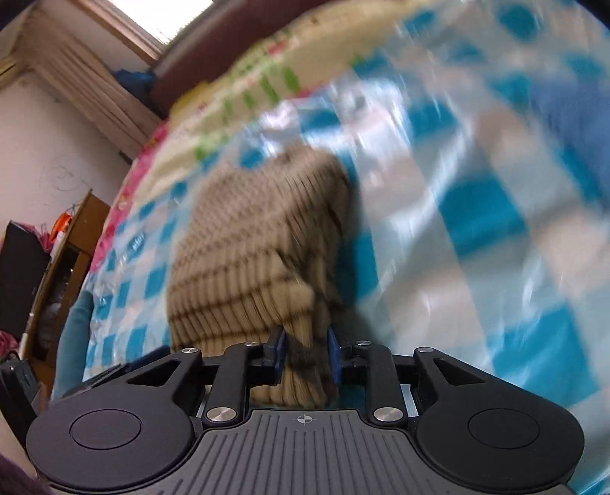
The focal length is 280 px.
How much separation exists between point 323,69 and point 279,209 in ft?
1.179

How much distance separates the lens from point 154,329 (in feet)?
1.135

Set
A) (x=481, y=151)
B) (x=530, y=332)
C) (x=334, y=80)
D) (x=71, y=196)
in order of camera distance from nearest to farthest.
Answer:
1. (x=530, y=332)
2. (x=481, y=151)
3. (x=334, y=80)
4. (x=71, y=196)

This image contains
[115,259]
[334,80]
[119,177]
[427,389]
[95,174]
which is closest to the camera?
[427,389]

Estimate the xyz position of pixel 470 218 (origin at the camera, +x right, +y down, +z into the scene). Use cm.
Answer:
(11.3, -2.9, 17.1)

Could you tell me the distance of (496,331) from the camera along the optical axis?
0.432ft

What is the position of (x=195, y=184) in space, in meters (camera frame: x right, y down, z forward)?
(-0.215, -0.149, 0.510)

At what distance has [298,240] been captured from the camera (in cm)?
19.1

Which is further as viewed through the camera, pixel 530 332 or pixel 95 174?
pixel 95 174

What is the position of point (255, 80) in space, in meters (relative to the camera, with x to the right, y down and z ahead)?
(-0.105, -0.378, 0.502)

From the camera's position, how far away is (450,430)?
1.89 inches

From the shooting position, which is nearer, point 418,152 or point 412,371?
point 412,371

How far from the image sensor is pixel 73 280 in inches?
43.79

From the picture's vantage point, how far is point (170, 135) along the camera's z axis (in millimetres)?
999

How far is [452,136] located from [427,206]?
0.075 m

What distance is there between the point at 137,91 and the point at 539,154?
2598 millimetres

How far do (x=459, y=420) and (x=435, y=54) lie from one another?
0.414m

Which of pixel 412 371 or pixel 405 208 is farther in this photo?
pixel 405 208

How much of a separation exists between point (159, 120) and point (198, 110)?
1.475 m

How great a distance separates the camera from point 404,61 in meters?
0.312

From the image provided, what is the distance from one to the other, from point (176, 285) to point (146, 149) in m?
1.289

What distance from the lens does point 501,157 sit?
6.81 inches

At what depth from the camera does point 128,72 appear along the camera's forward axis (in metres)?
1.664
